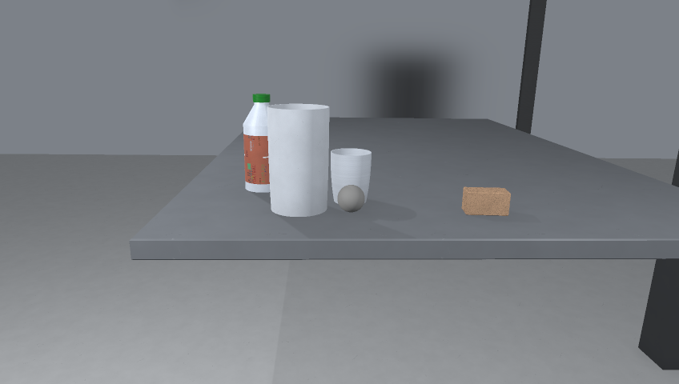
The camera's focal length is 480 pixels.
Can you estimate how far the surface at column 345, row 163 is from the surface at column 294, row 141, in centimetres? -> 11 cm
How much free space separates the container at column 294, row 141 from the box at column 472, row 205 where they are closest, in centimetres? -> 22 cm
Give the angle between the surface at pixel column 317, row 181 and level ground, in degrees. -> 89 deg
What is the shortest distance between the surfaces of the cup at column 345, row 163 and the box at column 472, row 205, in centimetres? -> 15 cm
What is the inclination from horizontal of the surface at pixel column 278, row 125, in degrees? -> 90 deg
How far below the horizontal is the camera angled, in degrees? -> 15 deg
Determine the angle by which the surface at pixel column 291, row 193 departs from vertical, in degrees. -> 2 deg
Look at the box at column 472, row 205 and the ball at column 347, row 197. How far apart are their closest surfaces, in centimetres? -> 16 cm
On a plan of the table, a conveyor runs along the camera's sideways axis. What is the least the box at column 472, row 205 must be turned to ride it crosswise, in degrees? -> 88 deg
